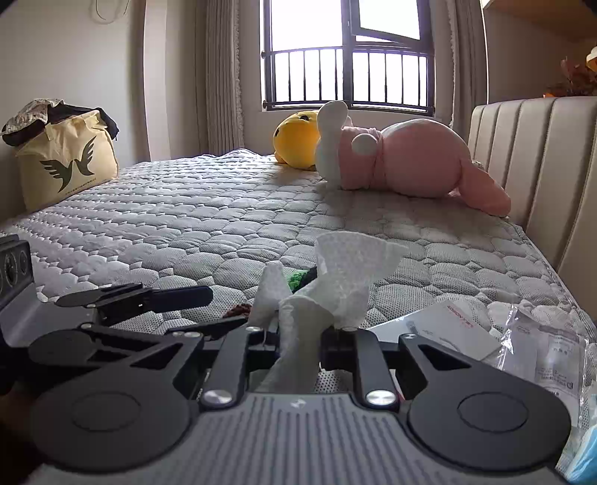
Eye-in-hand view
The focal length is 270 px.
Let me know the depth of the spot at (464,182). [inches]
Roughly 21.7 in.
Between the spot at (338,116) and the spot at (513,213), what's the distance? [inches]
Roughly 20.5 in.
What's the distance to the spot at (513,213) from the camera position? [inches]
Roughly 22.0 in.
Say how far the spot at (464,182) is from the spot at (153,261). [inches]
Roughly 25.9 in.
